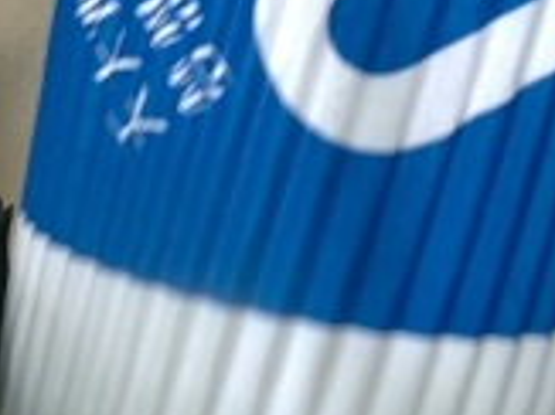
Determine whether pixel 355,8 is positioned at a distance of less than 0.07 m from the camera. yep
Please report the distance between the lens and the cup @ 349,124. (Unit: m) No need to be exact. 0.06 m
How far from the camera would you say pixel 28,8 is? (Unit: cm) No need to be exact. 18 cm
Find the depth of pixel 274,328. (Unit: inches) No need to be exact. 2 in
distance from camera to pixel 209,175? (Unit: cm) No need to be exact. 6 cm
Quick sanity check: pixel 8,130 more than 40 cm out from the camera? nope
